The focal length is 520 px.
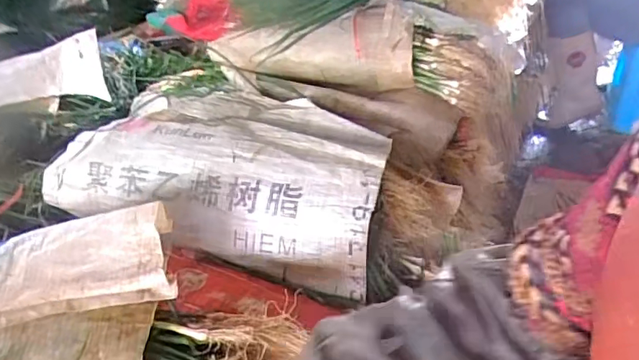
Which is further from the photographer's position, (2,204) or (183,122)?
(2,204)

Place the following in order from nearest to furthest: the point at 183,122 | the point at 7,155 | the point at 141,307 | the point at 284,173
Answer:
the point at 141,307 < the point at 284,173 < the point at 183,122 < the point at 7,155

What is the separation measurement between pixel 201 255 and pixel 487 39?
2.563ft

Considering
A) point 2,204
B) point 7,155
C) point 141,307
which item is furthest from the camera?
point 7,155

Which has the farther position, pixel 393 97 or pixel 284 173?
pixel 393 97

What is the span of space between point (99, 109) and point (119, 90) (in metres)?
0.185

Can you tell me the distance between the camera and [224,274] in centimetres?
67.6

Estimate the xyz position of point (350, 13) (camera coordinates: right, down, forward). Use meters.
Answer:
(0.070, -0.373, 1.153)

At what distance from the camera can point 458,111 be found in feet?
3.483

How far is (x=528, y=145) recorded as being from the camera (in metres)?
1.738

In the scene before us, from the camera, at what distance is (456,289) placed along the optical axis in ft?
1.214

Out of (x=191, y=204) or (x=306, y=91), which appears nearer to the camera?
(x=191, y=204)

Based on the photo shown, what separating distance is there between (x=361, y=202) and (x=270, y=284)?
158 mm

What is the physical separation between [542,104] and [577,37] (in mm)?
264

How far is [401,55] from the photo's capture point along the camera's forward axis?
3.436 feet

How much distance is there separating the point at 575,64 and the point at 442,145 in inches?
43.28

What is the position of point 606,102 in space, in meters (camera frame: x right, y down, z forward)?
(1.077, -0.290, 1.930)

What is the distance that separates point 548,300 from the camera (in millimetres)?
305

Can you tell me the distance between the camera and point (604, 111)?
1909 millimetres

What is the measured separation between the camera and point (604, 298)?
0.761ft

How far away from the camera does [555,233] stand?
0.304m

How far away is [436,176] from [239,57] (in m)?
0.508

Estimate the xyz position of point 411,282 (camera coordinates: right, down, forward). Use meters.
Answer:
(0.133, 0.148, 0.742)
